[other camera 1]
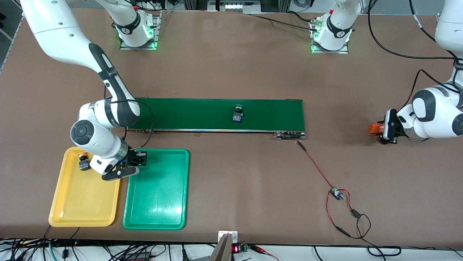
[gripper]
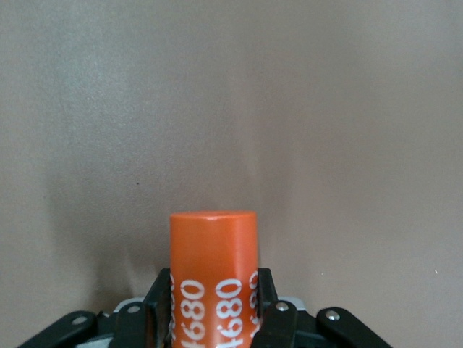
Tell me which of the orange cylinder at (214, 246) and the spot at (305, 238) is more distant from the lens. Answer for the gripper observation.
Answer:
the spot at (305, 238)
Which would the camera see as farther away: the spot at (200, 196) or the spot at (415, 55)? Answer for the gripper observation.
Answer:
the spot at (415, 55)
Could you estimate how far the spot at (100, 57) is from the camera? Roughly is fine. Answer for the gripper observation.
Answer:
approx. 6 inches
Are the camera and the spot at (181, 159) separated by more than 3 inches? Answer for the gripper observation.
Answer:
yes
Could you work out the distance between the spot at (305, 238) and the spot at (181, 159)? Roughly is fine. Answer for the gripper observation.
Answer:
approx. 4 inches
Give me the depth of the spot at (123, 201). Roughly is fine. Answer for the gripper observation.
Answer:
approx. 6 inches
